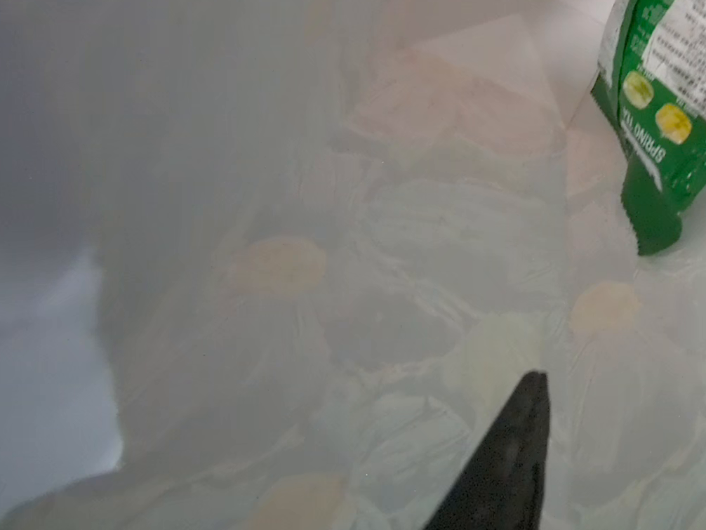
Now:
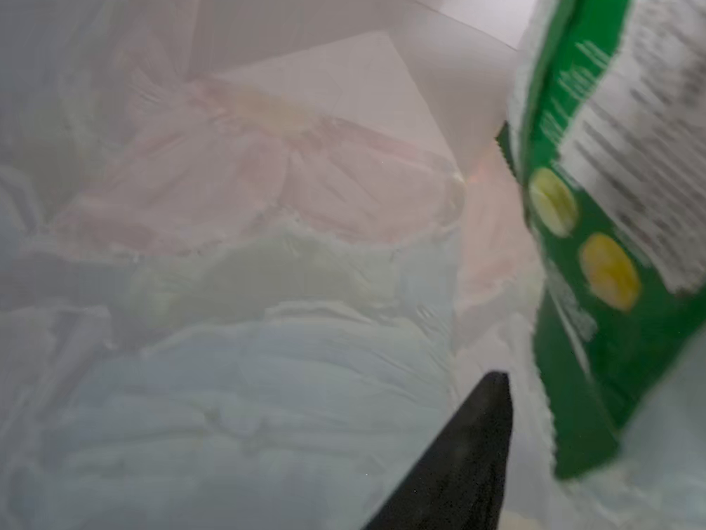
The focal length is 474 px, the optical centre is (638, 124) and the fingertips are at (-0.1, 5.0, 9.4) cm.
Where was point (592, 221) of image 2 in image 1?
[663, 96]
